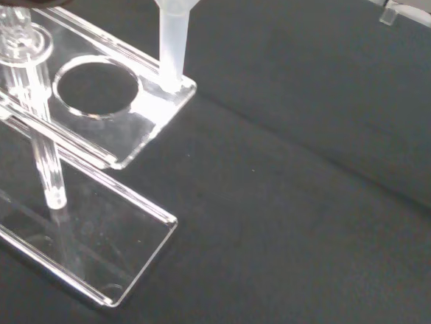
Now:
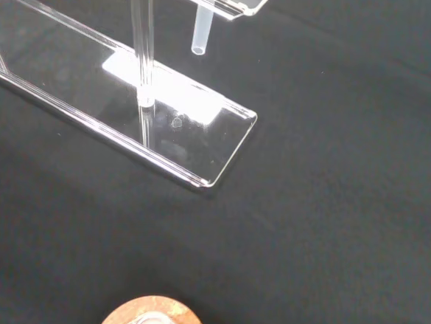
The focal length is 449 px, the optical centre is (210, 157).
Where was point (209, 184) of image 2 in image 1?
[113, 303]
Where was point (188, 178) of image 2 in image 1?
[92, 295]
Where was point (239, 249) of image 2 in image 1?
out of view
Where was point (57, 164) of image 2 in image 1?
out of view
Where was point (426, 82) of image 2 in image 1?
[359, 185]
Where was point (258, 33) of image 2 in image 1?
[191, 126]
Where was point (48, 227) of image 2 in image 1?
out of view
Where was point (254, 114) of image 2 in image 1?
[174, 219]
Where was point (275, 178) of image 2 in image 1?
[189, 295]
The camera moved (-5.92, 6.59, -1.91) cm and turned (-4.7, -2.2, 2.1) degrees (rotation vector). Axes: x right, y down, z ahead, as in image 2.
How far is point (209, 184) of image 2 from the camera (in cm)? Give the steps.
Same point in image 1: (113, 303)
Lens distortion: small
Corrected for the turn = (113, 303) rotated by (4.7, 2.2, -2.1) degrees = (137, 265)
Shift in y = 265 - 184 = 81 px
Pixels from centre = 265 - 157 = 108 px
Depth = (focal length · move down - pixels from centre · move ahead) / shift = (449 · 6.59 - 108 · (-1.91)) / 81 = (2958.91 - (-206.28)) / 81 = 3165.19 / 81 = 39.1 cm
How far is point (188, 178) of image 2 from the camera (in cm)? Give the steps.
Same point in image 1: (92, 295)
Lens distortion: small
Corrected for the turn = (92, 295) rotated by (4.7, 2.2, -2.1) degrees = (117, 258)
Shift in y = 258 - 178 = 80 px
Pixels from centre = 258 - 157 = 101 px
Depth = (focal length · move down - pixels from centre · move ahead) / shift = (449 · 6.59 - 101 · (-1.91)) / 80 = (2958.91 - (-192.91)) / 80 = 3151.82 / 80 = 39.4 cm
